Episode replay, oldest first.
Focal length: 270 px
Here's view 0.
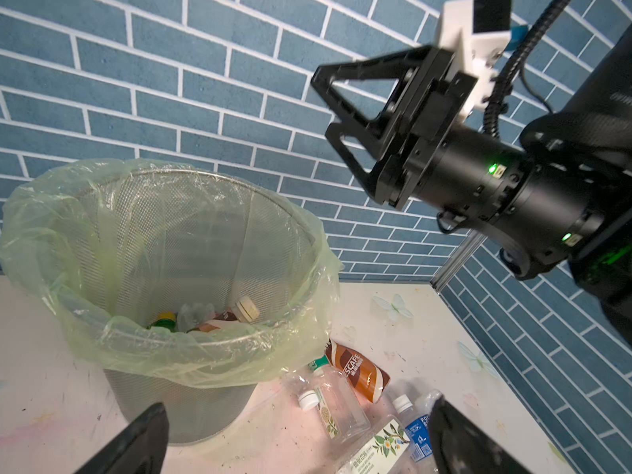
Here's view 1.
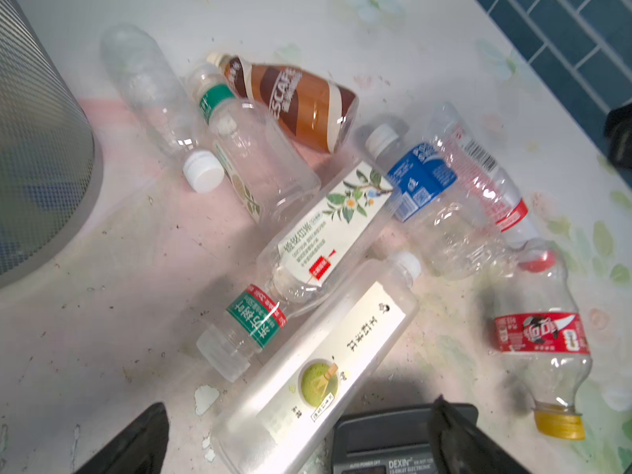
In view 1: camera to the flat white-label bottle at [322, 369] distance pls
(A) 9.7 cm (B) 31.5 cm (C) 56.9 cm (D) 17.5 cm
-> D
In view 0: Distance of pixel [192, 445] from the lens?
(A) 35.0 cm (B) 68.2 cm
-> A
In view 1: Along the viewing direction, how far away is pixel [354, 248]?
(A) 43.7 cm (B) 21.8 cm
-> B
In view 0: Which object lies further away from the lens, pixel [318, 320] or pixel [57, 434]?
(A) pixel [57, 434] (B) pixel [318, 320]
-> A
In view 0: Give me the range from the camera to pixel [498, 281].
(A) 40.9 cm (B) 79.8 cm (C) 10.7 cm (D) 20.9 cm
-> B
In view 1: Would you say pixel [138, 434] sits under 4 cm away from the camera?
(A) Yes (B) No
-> B
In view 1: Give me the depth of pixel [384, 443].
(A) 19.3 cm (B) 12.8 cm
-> A
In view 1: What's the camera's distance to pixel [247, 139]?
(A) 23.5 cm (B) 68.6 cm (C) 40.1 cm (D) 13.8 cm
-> A
